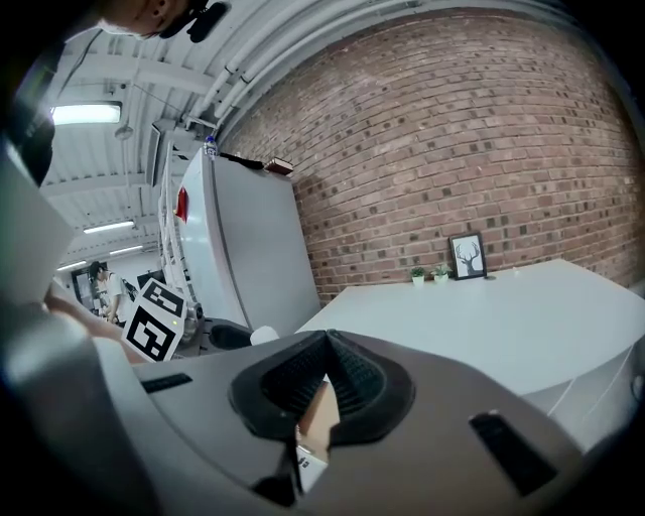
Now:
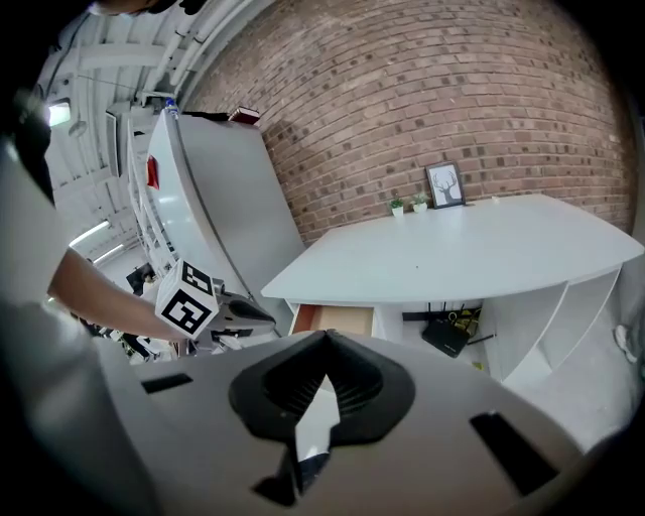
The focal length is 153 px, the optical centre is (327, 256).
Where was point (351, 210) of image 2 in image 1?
[370, 271]
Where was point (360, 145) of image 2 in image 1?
[386, 210]
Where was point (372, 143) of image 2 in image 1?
[398, 210]
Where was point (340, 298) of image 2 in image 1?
hidden
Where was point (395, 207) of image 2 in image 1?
[416, 276]
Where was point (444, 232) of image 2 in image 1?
[465, 315]
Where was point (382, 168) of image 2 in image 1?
[406, 235]
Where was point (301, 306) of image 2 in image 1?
hidden
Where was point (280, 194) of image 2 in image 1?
[303, 245]
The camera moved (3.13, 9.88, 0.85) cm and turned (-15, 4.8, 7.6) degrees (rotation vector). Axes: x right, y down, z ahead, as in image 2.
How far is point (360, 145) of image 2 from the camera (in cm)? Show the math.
Same point in image 1: (386, 210)
Lens distortion: too large to triangulate
Depth by eye ≈ 64.7 cm
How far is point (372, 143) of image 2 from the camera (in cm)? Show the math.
Same point in image 1: (398, 210)
Lens distortion: too large to triangulate
Depth by eye ≈ 62.3 cm
